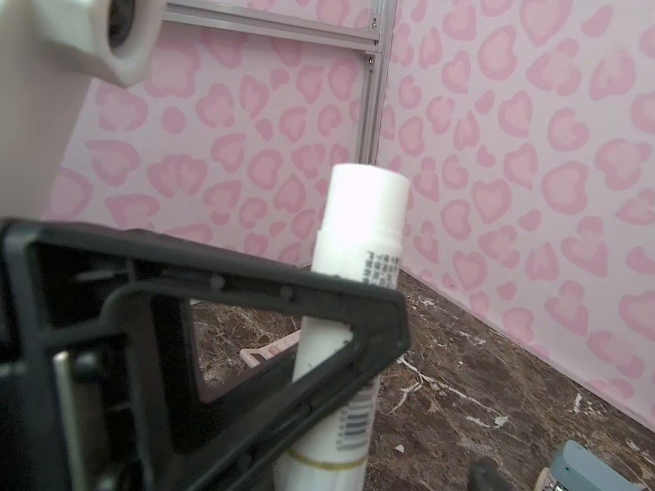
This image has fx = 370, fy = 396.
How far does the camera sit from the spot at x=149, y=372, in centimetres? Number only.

8.2

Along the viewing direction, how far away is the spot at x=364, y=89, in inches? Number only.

29.6

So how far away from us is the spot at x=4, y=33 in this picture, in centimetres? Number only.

8.4

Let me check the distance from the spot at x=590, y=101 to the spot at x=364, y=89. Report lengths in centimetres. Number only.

41.5

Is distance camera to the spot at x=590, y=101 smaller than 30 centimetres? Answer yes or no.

no

